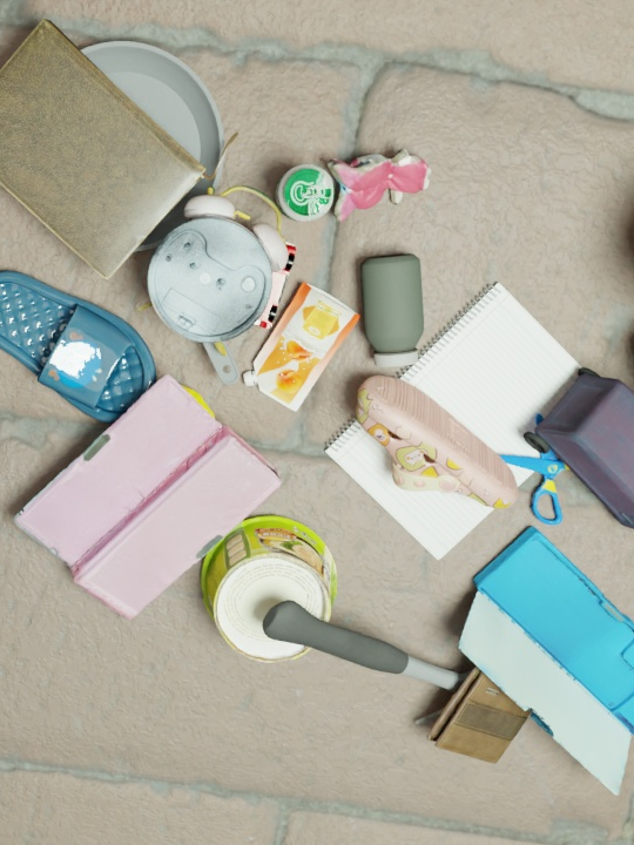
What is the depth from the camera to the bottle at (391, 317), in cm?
108.1
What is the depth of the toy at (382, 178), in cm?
106.8
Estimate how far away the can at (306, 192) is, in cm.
104.3
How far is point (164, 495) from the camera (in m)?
1.091
